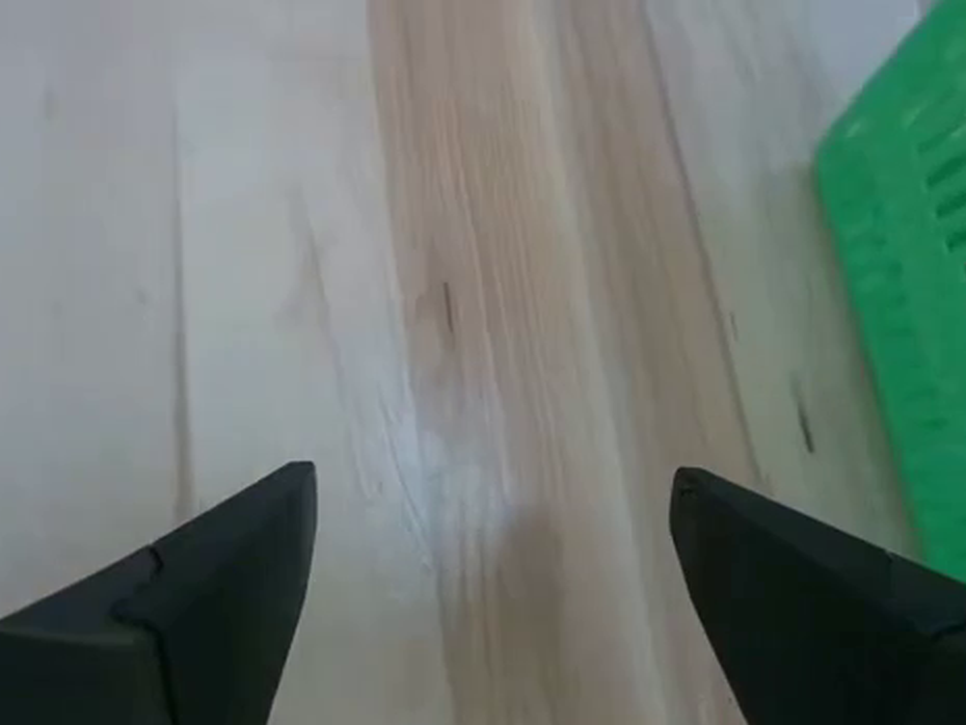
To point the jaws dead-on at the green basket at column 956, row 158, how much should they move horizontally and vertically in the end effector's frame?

right 9.4cm, up 4.9cm

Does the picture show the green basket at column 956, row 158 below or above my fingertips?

above

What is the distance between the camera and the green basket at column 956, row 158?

~13.4cm

